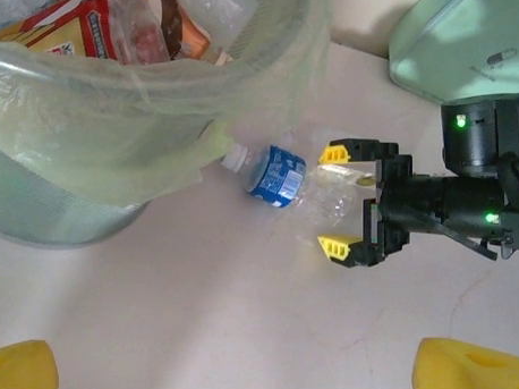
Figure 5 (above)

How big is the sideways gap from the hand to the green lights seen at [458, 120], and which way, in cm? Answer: right by 19.1 centimetres
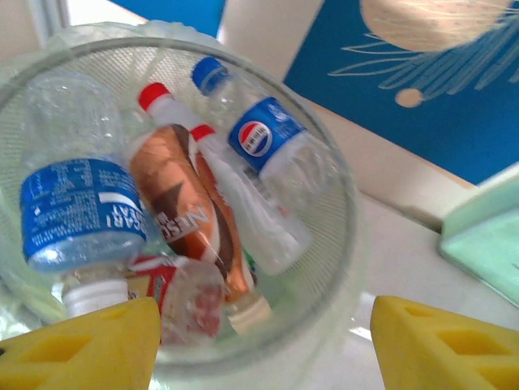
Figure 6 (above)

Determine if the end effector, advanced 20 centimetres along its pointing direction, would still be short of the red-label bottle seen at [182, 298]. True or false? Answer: false
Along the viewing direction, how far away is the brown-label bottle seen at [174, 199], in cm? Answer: 21.7 centimetres
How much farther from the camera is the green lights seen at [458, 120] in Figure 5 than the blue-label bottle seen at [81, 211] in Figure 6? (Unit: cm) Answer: 20.9 centimetres
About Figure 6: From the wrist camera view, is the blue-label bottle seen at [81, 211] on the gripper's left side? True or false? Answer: true
